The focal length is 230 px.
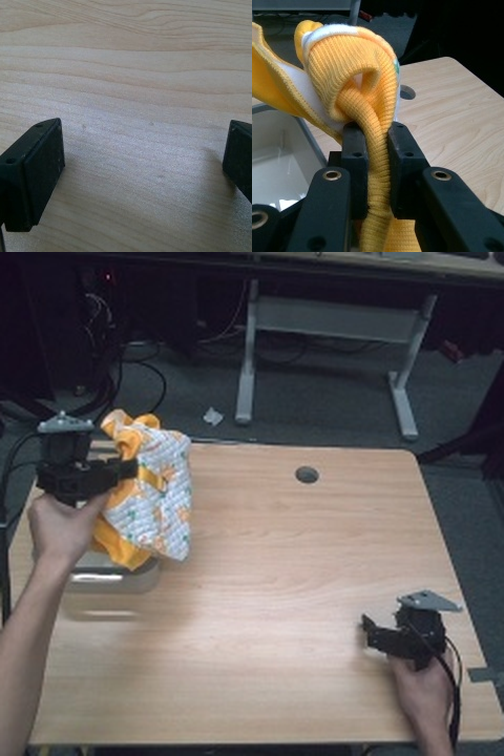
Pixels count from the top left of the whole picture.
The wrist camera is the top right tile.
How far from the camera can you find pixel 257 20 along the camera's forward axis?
170.8cm

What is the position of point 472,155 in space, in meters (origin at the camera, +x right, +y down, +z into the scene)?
(0.173, 0.056, 0.446)

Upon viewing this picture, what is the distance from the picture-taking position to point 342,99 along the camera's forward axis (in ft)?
0.324

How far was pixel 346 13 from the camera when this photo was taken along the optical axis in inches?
80.00

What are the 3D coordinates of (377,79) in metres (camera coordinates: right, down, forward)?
(-0.001, -0.020, 0.098)

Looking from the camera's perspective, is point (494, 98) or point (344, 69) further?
point (494, 98)

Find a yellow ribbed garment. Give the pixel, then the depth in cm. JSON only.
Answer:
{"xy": [368, 95], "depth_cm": 10.4}

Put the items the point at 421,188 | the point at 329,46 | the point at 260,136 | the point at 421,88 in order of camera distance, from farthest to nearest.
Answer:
the point at 421,88
the point at 260,136
the point at 329,46
the point at 421,188

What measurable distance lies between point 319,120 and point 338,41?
40 millimetres

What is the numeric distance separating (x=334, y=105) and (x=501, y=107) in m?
0.572

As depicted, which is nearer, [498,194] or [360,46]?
[360,46]

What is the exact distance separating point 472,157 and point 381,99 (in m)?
0.386

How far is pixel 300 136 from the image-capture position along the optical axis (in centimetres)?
28.6

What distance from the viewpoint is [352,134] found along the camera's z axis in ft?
0.313

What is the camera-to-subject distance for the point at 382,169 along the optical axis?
9.3 centimetres

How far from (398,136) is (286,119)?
0.243 meters

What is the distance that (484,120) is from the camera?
529mm

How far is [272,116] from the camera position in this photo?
0.291 m
